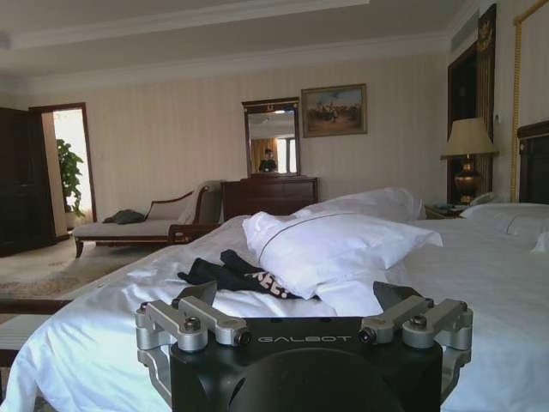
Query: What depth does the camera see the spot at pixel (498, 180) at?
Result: 2.70 m.
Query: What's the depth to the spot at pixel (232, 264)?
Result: 1.11 m.
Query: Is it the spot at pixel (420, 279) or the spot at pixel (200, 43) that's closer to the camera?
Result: The spot at pixel (420, 279).
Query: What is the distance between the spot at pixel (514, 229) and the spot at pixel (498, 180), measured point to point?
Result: 1.19 m.
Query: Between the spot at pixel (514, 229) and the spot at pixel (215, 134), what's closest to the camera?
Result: The spot at pixel (514, 229).
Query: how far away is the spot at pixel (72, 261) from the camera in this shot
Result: 3.85 m.
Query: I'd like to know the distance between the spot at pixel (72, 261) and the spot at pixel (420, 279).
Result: 3.95 m.
